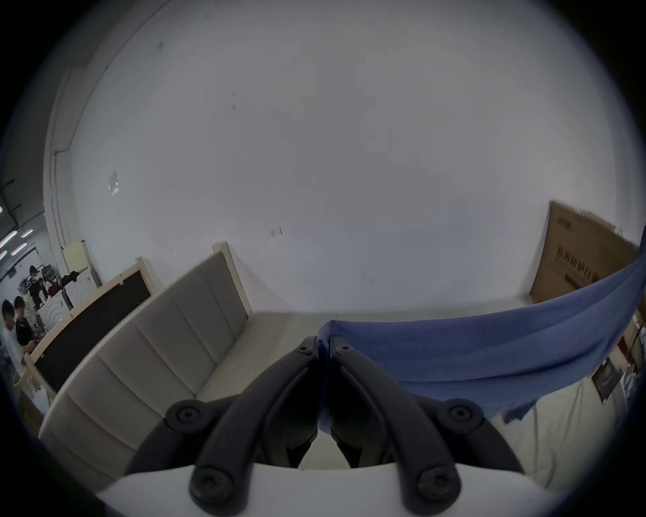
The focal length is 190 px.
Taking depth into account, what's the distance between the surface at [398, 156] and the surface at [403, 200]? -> 0.149 m
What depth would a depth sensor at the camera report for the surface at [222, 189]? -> 0.684 m
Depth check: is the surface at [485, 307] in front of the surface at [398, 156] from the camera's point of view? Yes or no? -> no
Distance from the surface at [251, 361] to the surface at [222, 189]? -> 0.685 m
